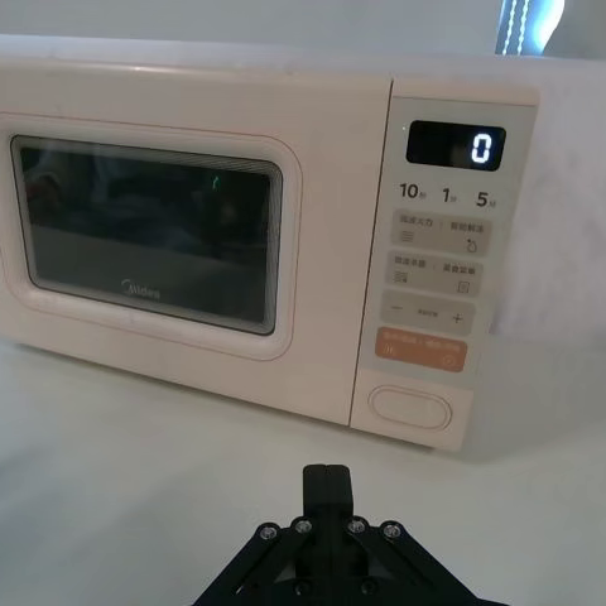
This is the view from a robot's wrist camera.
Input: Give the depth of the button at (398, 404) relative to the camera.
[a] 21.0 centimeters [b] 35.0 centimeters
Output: [b] 35.0 centimeters
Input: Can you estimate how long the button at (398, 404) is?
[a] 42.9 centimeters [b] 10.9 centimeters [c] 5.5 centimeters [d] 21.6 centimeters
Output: [c] 5.5 centimeters
